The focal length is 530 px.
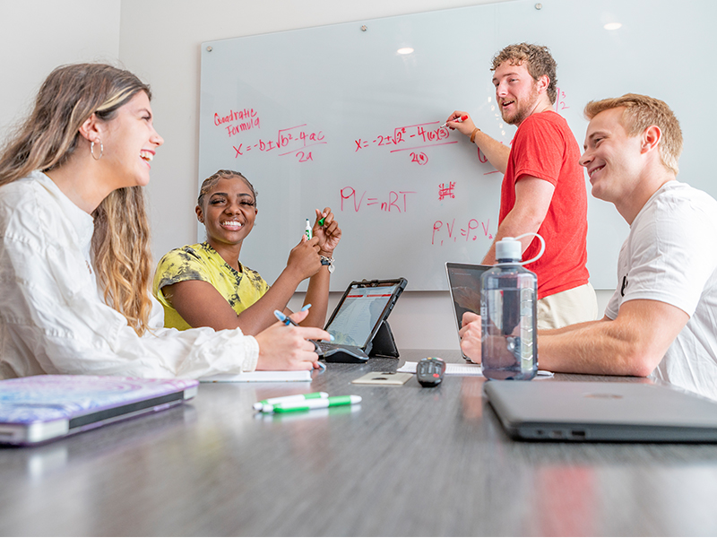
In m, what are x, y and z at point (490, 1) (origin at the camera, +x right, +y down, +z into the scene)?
(0.53, -1.07, 2.12)

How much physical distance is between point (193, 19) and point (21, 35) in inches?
30.4

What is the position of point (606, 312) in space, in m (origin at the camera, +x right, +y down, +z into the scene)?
(0.60, 0.10, 1.28)

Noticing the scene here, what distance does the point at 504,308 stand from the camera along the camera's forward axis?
86 cm

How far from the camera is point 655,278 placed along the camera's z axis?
936 millimetres

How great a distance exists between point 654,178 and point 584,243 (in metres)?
0.53

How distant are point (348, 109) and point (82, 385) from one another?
6.28 feet

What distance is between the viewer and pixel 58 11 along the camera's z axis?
232cm

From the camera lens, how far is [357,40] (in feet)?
7.49

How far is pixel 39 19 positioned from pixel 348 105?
134 cm

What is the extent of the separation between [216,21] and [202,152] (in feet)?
2.12

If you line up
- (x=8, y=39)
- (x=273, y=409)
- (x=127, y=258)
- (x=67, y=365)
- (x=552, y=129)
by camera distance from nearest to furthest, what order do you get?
(x=273, y=409) → (x=67, y=365) → (x=127, y=258) → (x=552, y=129) → (x=8, y=39)

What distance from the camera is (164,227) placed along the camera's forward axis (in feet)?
8.38

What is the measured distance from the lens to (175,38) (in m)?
2.62

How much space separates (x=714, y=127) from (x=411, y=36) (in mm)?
1190

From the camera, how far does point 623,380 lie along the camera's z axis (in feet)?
2.79

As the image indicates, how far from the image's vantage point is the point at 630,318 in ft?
3.02

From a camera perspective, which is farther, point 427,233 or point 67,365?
point 427,233

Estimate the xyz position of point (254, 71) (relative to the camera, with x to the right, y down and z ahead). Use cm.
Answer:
(-48, -91, 244)

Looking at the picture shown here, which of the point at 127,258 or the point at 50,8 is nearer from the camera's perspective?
the point at 127,258

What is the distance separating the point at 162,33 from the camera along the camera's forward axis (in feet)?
8.66

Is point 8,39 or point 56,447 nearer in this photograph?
point 56,447

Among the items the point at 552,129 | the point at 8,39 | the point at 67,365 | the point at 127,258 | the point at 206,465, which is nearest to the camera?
the point at 206,465
